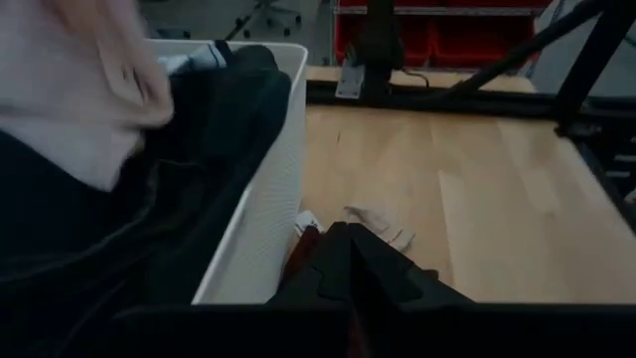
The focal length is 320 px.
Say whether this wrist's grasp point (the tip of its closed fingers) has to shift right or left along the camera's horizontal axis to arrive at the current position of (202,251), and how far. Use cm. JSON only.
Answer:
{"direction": "left", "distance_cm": 8.5}

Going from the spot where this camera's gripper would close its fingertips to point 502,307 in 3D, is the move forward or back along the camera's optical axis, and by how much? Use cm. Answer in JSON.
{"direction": "back", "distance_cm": 7.4}

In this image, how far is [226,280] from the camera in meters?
0.180

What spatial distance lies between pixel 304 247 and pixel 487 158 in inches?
14.36

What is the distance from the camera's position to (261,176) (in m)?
0.223

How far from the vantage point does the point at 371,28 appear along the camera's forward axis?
568mm

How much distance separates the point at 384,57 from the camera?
0.592 metres

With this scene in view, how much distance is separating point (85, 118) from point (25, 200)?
0.057 meters

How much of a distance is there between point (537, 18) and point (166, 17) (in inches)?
126.32

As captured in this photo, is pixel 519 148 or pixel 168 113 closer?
pixel 168 113

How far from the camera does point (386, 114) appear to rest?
654 mm

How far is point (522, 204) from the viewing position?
0.474 meters

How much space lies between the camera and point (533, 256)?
0.410 metres

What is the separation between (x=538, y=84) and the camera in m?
0.716

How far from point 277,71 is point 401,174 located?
0.328 meters

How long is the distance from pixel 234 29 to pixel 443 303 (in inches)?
130.76

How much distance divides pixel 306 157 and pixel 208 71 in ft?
0.989

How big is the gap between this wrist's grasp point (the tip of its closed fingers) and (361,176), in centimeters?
42.0

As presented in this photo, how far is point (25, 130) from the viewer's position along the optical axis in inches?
7.26

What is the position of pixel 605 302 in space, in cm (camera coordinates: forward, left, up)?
(36.3, -32.6, -13.8)

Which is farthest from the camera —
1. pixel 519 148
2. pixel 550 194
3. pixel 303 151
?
pixel 519 148

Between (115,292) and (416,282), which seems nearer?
(416,282)

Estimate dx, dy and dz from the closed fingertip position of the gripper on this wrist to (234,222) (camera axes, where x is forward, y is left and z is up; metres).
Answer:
(0.071, 0.058, -0.004)

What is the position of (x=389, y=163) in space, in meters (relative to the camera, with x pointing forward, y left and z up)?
(0.546, -0.117, 0.031)

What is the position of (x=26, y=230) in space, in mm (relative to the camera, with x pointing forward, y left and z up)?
(177, 163, -27)

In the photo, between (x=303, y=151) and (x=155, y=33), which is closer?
(x=303, y=151)

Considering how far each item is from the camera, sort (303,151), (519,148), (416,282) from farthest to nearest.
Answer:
(519,148)
(303,151)
(416,282)
